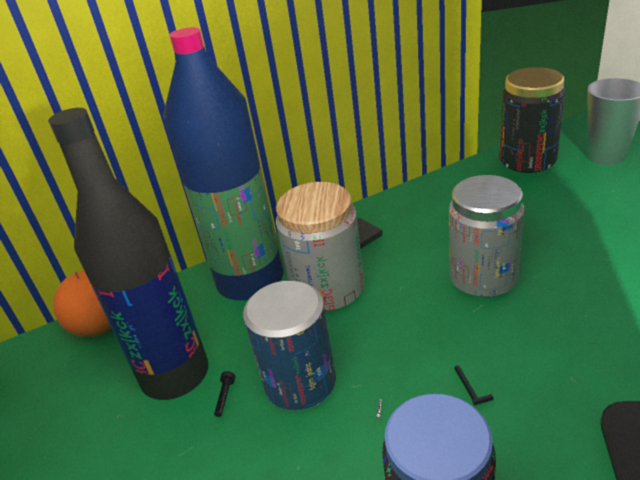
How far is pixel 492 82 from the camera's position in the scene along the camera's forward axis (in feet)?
8.560

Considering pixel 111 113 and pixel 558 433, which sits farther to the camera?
pixel 111 113

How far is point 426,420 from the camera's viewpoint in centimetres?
39.2

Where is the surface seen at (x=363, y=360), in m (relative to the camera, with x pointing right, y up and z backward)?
(0.045, -0.126, -0.618)

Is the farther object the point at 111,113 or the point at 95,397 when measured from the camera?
the point at 111,113

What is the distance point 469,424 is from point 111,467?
0.350 metres

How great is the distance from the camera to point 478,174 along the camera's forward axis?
87.7cm

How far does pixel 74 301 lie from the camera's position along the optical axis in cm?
65.7

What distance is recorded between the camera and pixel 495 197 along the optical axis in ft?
2.014

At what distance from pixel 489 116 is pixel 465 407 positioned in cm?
212.8

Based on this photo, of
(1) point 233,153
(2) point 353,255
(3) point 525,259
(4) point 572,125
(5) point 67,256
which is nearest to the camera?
(1) point 233,153

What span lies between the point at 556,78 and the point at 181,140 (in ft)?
1.694

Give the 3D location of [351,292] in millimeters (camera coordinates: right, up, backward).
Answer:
(36, -60, -675)

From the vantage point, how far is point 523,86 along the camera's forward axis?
79.3 cm

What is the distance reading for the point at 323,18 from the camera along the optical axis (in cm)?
106.3

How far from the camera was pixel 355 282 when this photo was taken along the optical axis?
2.212 feet

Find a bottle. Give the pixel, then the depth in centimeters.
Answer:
(130, 268), 51.1 centimeters

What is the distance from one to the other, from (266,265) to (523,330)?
0.974ft
